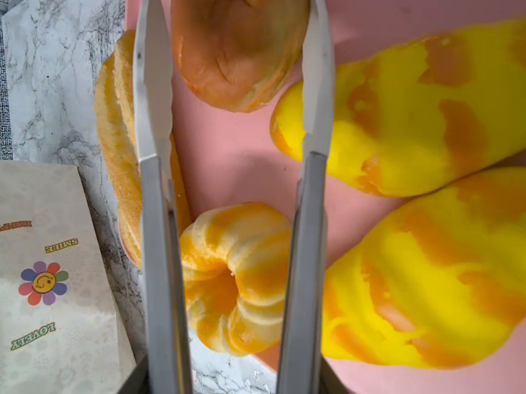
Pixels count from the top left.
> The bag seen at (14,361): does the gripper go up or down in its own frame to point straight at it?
In the gripper frame, pointing straight at the bag seen at (14,361) requires the gripper to move down.
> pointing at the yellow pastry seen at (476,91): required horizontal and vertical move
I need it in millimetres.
For the TCP to aim directly at the yellow pastry seen at (476,91), the required in-plane correction is 84 millimeters to the right and 70 millimeters up.
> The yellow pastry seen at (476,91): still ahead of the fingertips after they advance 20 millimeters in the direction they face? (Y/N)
Y
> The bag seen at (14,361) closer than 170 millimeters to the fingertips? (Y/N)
N
